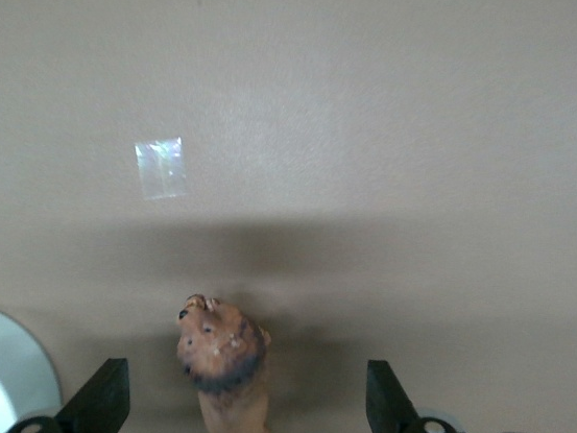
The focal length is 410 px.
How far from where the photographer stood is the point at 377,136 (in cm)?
20.6

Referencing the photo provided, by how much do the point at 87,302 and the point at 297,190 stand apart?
0.404 ft

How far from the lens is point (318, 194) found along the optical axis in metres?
0.21

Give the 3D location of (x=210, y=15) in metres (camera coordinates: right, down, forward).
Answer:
(-0.039, -0.099, 0.196)

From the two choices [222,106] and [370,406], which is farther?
[222,106]

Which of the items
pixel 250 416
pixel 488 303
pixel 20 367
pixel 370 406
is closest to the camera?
pixel 370 406

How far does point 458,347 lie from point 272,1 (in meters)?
0.20

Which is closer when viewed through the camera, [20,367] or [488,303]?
[20,367]

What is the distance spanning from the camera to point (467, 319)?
0.22 metres

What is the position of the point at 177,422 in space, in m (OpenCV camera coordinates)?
(-0.059, 0.110, 0.212)

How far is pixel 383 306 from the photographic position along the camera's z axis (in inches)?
8.38

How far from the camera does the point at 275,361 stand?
213 mm

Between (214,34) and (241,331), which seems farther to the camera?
(214,34)

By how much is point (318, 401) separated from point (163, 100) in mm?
176

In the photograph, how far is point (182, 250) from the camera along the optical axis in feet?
0.67

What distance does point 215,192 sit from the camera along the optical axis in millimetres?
204

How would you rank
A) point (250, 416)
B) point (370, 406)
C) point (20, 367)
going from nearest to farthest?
1. point (370, 406)
2. point (250, 416)
3. point (20, 367)

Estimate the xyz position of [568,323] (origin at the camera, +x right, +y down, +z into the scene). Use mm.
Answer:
(149, 57, 219)

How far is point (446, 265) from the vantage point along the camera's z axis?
21.3cm

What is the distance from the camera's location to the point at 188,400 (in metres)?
0.21

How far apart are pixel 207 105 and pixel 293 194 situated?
6.2 centimetres

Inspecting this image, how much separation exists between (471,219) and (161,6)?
189 mm

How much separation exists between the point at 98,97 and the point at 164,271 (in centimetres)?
9.3
